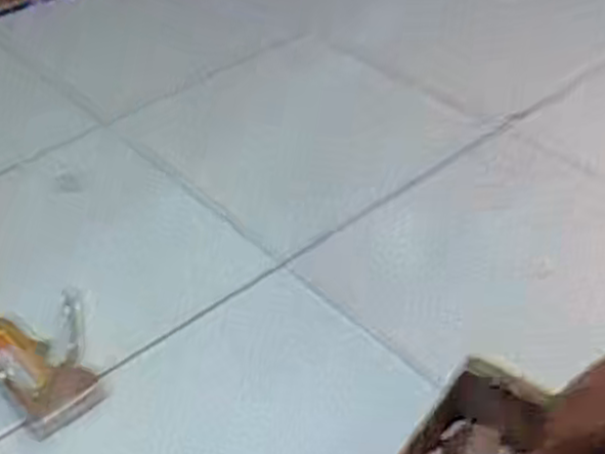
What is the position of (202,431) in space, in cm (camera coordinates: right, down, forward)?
(-10.1, 20.6, 81.2)

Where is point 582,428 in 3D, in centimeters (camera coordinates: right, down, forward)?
(15.6, 11.3, 47.8)

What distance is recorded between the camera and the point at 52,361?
83.3 cm

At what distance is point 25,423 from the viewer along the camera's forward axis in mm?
776

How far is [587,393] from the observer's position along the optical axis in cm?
48.3

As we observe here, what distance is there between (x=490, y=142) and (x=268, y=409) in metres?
0.56

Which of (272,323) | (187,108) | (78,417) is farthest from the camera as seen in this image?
(187,108)

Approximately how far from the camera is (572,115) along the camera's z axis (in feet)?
4.06

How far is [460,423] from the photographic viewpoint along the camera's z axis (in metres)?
0.63

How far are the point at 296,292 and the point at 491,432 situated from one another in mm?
325

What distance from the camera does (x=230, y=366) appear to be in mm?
837

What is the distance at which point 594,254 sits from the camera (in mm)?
1144

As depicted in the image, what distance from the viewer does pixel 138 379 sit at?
32.17 inches

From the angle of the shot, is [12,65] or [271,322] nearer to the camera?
[271,322]

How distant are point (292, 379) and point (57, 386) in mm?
241

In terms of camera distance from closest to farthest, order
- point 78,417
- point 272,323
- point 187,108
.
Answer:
point 78,417 < point 272,323 < point 187,108

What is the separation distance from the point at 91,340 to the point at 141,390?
0.388ft

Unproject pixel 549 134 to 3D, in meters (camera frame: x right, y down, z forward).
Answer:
(0.359, -0.135, 1.250)

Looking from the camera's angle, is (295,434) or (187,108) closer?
(295,434)

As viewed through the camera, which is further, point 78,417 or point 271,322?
point 271,322

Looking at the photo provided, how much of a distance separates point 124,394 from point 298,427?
179mm

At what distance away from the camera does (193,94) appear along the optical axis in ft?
3.79

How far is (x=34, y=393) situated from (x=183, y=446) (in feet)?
0.53
